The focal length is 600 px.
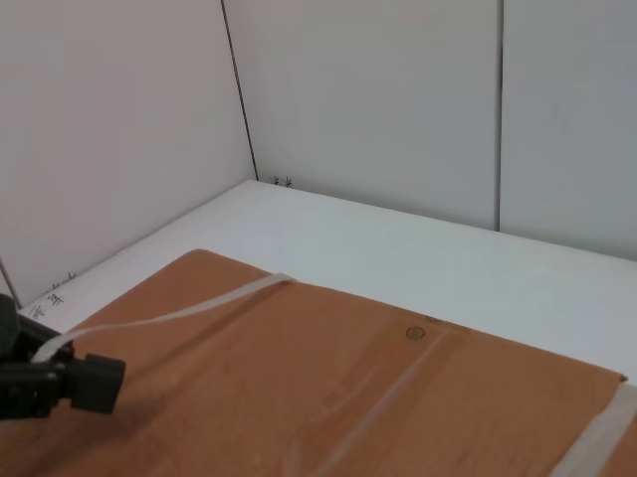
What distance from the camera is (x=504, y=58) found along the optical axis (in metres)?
0.612

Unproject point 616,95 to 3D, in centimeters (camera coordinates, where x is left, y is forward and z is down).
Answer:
(-26.8, 55.9, -13.3)

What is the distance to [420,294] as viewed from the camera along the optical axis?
620 millimetres

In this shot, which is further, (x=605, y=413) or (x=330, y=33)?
(x=330, y=33)

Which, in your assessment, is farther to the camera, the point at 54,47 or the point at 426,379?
the point at 54,47

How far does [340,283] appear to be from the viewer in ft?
2.171

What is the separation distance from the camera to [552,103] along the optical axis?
1.978 ft

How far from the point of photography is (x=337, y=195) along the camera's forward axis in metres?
0.867

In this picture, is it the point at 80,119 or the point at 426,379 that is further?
the point at 80,119

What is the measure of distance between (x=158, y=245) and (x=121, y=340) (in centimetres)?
21.0

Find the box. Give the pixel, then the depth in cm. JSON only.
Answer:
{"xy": [298, 378], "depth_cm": 53.5}

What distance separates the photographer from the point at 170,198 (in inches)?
33.56

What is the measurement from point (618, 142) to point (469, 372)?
268mm

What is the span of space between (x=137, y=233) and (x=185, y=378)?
32.6 centimetres

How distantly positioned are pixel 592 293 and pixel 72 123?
602 millimetres

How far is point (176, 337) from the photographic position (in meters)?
0.612

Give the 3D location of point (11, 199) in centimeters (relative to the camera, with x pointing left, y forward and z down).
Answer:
(35.2, 68.2, -4.6)

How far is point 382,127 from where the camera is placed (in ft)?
2.489
